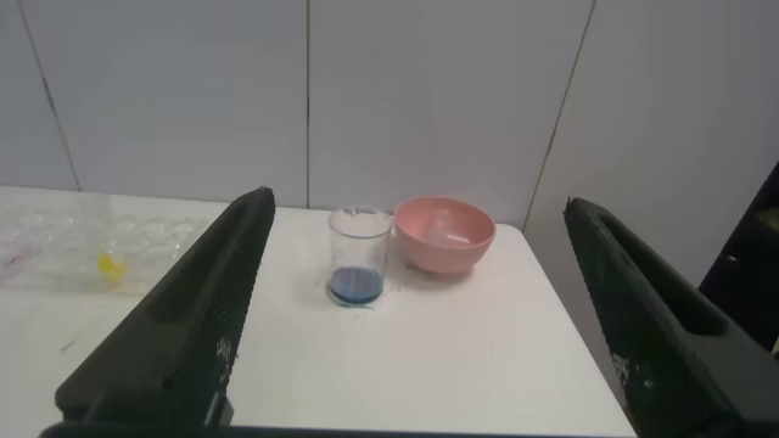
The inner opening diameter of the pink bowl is 15 cm.
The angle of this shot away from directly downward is 61°.
